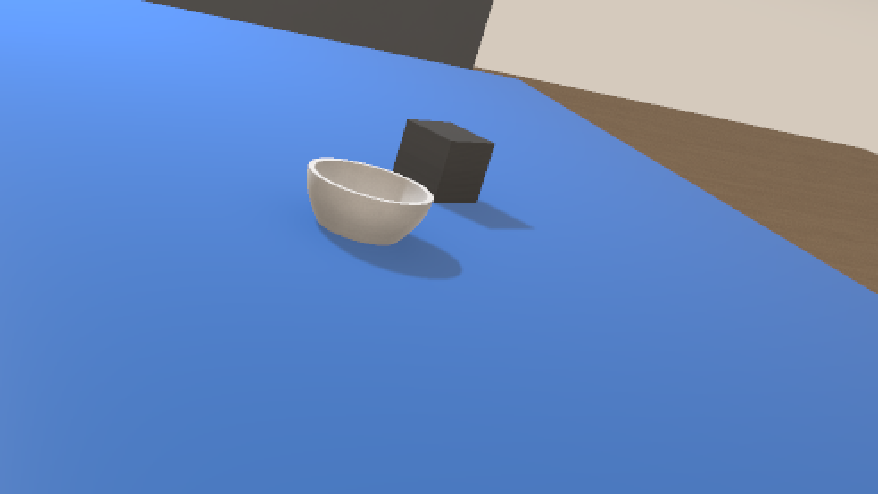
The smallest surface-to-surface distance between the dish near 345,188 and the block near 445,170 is 6.0 centimeters.
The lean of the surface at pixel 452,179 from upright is 0°.
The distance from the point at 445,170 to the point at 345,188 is 11.6 centimeters.
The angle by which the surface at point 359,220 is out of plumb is 24°.
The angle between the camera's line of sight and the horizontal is 16°.
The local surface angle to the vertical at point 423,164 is 0°.
